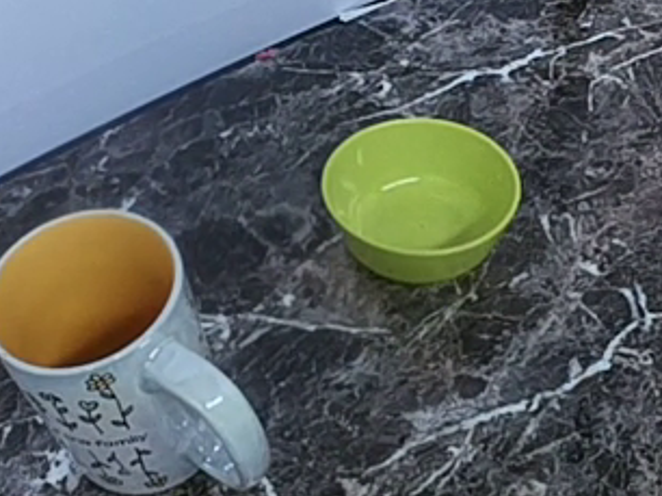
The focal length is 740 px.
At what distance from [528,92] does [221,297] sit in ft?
0.957

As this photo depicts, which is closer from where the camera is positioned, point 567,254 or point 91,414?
point 91,414

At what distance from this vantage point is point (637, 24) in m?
0.621

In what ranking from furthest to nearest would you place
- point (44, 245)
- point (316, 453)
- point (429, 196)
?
point (429, 196) → point (316, 453) → point (44, 245)

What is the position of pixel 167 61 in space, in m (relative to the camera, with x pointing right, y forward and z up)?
(-0.135, 0.588, 0.152)

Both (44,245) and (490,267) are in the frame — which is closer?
(44,245)

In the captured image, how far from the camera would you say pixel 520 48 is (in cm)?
59.7

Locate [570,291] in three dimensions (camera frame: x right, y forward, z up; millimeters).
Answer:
(141, 423, -26)

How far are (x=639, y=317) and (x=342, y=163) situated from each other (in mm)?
198

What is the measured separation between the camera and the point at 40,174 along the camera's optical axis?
52.2cm

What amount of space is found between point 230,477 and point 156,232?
10.8 cm

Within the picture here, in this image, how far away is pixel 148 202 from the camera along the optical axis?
494 mm

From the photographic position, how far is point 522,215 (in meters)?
0.467

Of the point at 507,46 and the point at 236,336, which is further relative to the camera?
the point at 507,46

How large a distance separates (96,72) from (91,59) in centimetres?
1.3

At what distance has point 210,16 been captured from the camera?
1.932 ft

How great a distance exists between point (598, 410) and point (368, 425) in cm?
12.1

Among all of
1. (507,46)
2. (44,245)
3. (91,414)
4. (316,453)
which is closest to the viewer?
(91,414)

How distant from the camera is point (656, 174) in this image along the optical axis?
19.12 inches

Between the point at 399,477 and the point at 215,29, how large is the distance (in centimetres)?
40.4

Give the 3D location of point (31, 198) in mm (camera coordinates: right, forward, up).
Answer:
(-216, 505, 34)

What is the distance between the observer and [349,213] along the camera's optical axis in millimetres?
442

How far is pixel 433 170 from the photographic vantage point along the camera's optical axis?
0.465m
